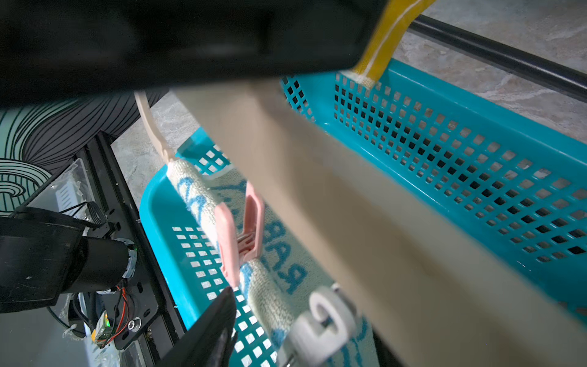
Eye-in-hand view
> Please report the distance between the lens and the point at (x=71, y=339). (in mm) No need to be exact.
Approximately 287 mm.
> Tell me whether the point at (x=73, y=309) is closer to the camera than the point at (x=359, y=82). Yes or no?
No.
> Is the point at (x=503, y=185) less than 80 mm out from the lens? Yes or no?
No.
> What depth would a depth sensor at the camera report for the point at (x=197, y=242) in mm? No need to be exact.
Approximately 202 mm.
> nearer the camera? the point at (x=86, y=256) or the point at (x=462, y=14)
The point at (x=86, y=256).
